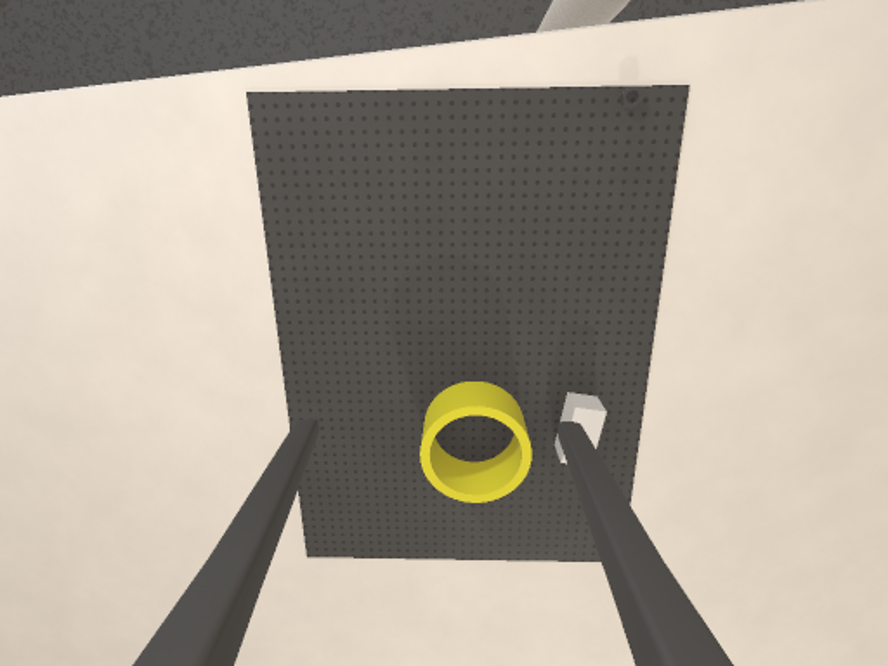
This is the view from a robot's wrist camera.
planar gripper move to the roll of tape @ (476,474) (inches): 1.2 right, 7.8 down
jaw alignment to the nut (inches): 5.6 right, 4.3 up
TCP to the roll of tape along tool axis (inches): 7.8
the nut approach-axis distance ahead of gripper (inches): 9.6
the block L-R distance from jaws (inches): 4.7 right
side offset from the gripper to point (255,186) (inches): 5.8 left
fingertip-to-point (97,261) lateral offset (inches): 11.4 left
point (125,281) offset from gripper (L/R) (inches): 10.6 left
